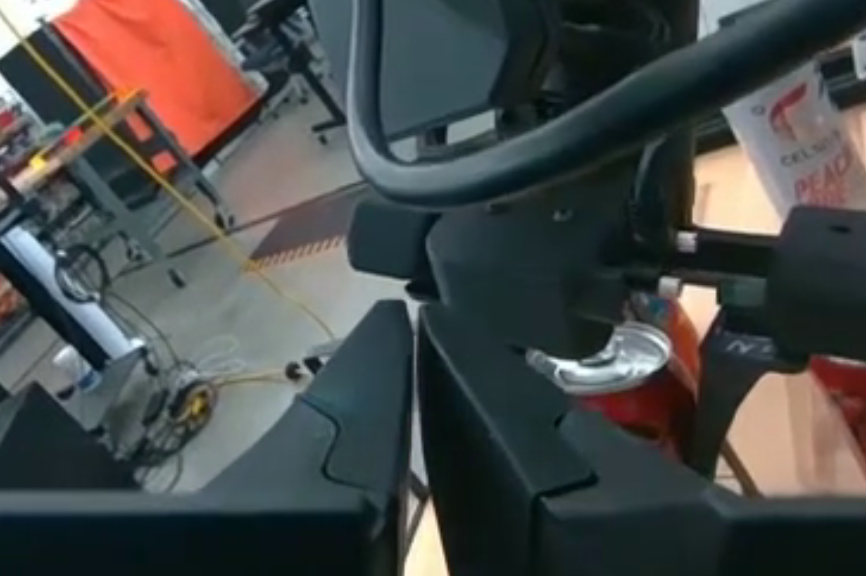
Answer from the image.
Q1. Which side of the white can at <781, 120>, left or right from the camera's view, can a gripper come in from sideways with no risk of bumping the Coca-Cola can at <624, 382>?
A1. right

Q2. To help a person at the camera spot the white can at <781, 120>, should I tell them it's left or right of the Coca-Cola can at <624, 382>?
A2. right

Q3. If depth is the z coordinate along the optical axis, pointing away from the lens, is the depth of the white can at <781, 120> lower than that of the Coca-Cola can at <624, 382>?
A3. no

